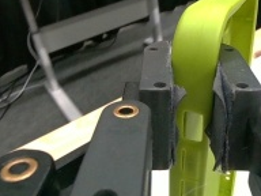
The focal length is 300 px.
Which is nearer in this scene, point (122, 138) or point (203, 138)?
point (122, 138)

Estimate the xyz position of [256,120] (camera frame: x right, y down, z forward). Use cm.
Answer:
(3.4, 0.6, 7.7)

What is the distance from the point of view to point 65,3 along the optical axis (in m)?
1.916

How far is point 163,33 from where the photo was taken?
2188 mm

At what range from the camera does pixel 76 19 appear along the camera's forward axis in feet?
5.733

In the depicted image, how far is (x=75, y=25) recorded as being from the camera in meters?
1.753

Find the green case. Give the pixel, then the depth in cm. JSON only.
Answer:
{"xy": [207, 38], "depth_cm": 9.3}

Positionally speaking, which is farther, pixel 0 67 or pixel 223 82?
pixel 0 67

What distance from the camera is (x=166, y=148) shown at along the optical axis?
90 millimetres

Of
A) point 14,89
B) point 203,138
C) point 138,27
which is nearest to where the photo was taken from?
point 203,138

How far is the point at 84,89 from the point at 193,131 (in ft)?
5.550

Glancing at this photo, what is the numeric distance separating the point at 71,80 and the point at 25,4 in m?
0.548

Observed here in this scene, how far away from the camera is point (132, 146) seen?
0.066m

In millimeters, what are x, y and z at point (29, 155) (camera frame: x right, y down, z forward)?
(-22, 12, 68)

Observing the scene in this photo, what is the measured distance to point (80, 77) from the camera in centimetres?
190.0

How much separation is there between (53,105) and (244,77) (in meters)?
1.687

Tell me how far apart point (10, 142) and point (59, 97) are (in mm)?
348

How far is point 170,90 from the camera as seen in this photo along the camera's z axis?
83mm
